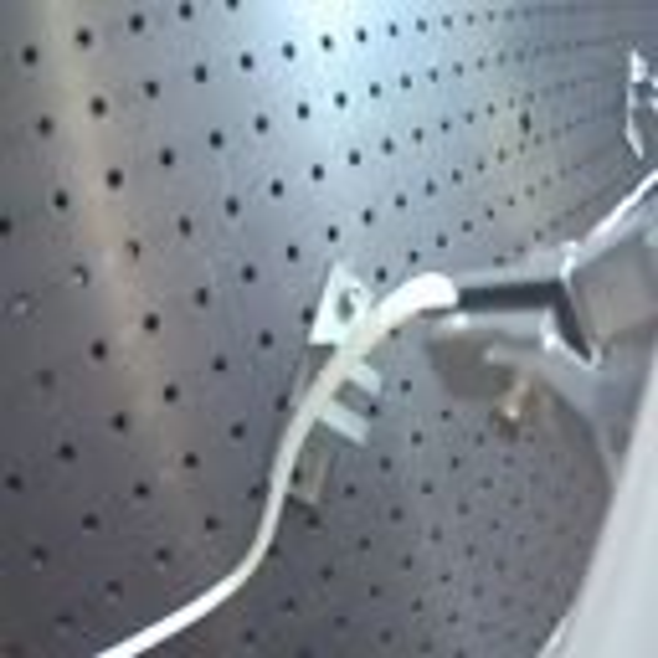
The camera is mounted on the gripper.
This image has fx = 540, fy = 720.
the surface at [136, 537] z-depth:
21.5 centimetres
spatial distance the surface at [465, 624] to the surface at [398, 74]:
26.2 centimetres
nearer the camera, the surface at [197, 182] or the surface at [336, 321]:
the surface at [197, 182]
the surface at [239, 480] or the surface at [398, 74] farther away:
the surface at [398, 74]
